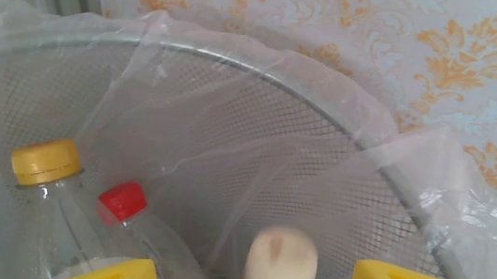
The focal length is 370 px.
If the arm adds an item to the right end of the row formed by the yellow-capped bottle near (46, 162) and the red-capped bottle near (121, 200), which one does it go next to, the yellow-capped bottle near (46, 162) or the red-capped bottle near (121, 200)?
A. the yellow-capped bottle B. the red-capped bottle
B. the red-capped bottle
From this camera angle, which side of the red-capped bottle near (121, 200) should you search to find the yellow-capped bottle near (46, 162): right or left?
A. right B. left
B. left
